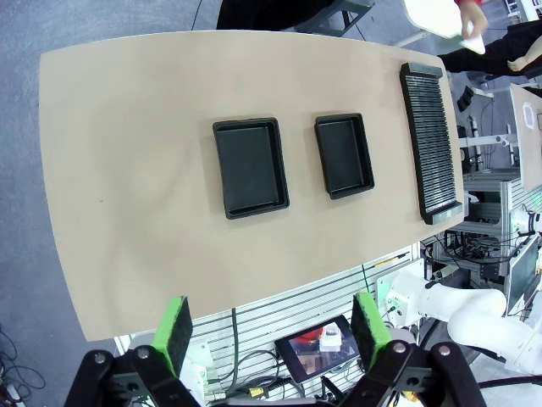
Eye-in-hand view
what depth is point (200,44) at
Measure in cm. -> 56.6 cm
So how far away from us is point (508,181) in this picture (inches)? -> 54.0 in
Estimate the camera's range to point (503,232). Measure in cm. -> 145.0 cm
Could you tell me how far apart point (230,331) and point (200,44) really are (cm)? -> 71.1 cm
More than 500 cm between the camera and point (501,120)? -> no
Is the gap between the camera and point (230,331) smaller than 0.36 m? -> no
